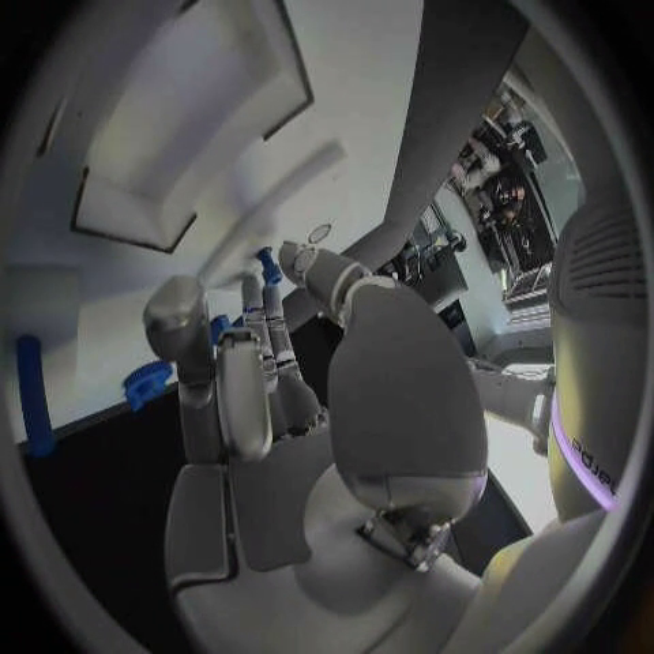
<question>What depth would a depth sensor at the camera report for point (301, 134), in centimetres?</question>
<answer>6.5 cm.</answer>
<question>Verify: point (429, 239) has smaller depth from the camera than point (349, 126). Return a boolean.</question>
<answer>False</answer>
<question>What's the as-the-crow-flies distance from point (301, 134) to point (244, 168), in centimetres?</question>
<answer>2.8 cm.</answer>
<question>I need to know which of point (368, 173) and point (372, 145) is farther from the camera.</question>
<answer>Point (368, 173).</answer>
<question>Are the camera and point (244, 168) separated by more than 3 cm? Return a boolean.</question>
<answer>True</answer>
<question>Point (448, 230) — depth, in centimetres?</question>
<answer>115.2 cm.</answer>
